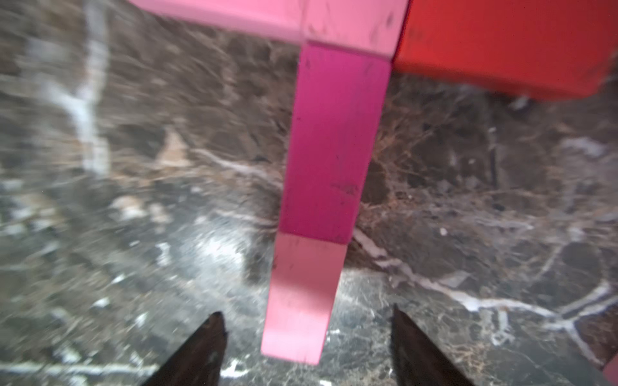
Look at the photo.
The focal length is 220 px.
Prompt: Where is the magenta block at <330, 143> relative to my fingertips, in my own frame, in cm? Leave out the unit. Count right and down and forward as positive.
Response: (0.8, -7.0, 1.1)

Prompt: The red block at <501, 44> left of the gripper?
Response: nope

Prompt: How far forward along the gripper's pointing direction does the red block at <501, 44> sit relative to the gripper's fingertips, in cm? Leave out the unit.
Response: 1.3

